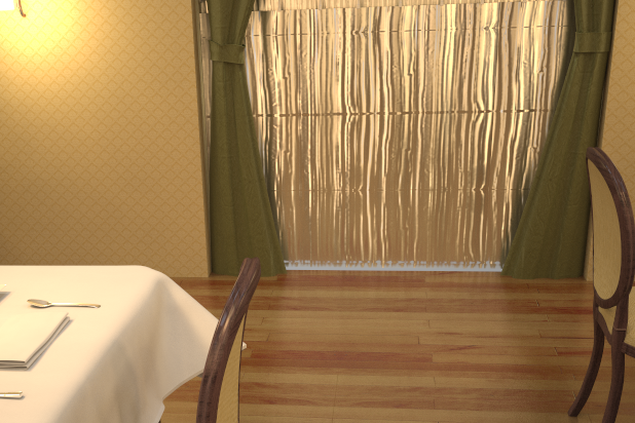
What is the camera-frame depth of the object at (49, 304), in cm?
218.1
